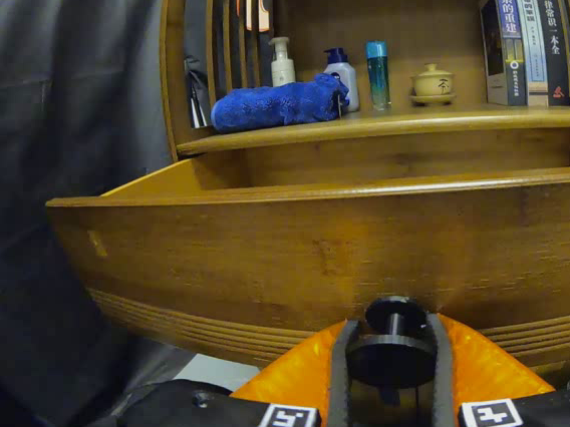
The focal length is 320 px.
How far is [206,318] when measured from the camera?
0.651 ft

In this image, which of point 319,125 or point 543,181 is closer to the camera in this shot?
point 543,181

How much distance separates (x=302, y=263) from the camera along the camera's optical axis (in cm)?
15.2

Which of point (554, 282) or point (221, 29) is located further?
point (221, 29)

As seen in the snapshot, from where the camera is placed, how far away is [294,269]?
15.5 centimetres

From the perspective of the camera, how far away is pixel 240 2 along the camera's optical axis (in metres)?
0.48

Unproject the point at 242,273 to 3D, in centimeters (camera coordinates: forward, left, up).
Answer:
(16.9, 2.4, -3.6)

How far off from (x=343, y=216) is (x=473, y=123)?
0.20 metres

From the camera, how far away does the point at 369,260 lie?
0.14 meters

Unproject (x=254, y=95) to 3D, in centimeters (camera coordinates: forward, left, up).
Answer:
(40.9, 5.0, 17.6)

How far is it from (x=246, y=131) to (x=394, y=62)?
36.4 cm

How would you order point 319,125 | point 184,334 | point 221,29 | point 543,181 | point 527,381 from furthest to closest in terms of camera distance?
point 221,29, point 319,125, point 184,334, point 543,181, point 527,381

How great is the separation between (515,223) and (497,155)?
296 millimetres

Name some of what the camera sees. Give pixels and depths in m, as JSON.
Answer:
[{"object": "white pump bottle", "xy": [282, 62], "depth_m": 0.578}, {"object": "teal bottle", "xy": [377, 75], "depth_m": 0.519}, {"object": "rolled blue cloth", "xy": [277, 103], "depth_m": 0.399}, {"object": "small ceramic jar", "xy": [433, 83], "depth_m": 0.466}, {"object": "wooden drawer", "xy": [404, 256], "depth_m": 0.131}, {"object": "round dark knob", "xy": [391, 351], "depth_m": 0.108}]

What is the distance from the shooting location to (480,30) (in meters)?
0.44

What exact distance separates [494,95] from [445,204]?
18.45 inches

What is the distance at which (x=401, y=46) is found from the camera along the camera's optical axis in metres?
0.53

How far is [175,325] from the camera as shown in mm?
213
